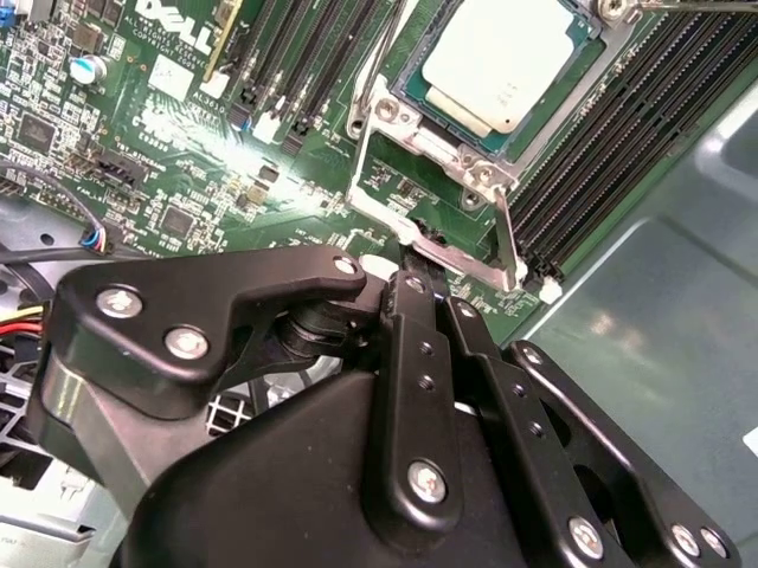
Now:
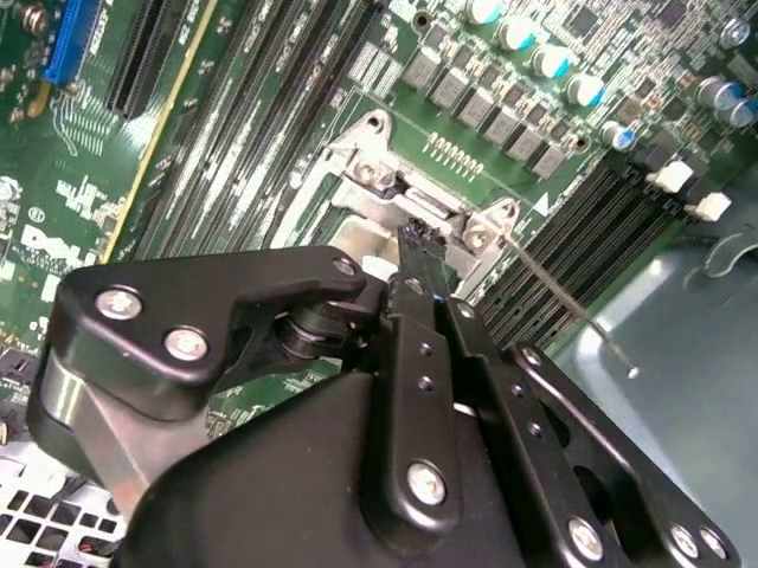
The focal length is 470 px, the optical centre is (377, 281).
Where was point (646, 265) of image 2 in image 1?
out of view
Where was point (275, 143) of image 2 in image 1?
out of view
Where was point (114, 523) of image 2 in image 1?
hidden
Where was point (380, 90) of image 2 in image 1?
out of view
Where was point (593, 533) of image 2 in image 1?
on the gripper
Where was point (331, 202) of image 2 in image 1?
out of view
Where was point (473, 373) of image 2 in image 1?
on the gripper
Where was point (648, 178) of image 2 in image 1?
out of view
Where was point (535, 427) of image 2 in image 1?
on the gripper
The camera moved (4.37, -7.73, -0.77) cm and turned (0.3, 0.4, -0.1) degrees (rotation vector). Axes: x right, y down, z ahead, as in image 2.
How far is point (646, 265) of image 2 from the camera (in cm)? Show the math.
In image 1: out of view, so can't triangulate
Depth by eye ≈ 18.4 cm
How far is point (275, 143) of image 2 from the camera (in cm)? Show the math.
In image 1: out of view, so can't triangulate
Depth by eye ≈ 15.0 cm
